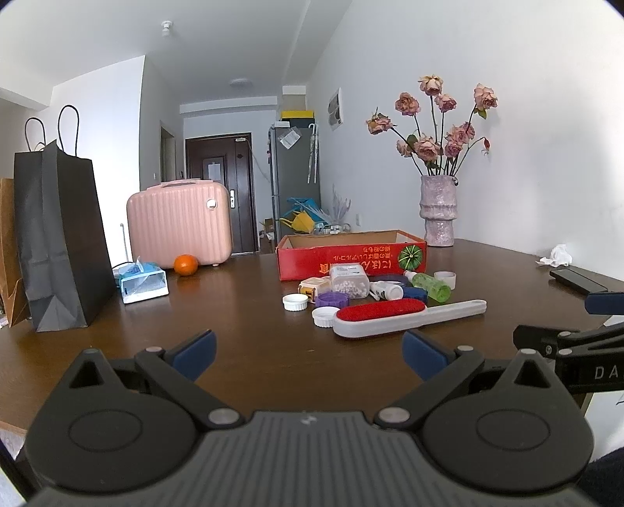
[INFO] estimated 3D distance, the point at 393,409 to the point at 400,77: 1.72 m
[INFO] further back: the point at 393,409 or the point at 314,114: The point at 314,114
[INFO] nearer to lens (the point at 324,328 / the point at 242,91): The point at 324,328
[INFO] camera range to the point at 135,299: 0.52 m
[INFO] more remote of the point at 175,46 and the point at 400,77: The point at 175,46
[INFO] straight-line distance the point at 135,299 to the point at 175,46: 3.12 m
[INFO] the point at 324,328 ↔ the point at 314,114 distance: 3.48 m
